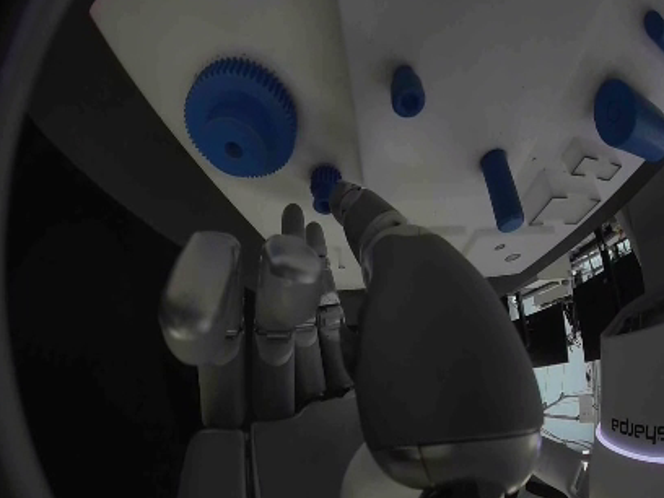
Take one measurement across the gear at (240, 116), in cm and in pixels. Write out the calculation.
Actual size ≈ 5.1 cm
Endpoints: (240, 57), (240, 176)
Size in pixels = 176 − 57 = 119 px
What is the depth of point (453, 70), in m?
0.072
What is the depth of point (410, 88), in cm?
6.9
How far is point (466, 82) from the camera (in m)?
0.075
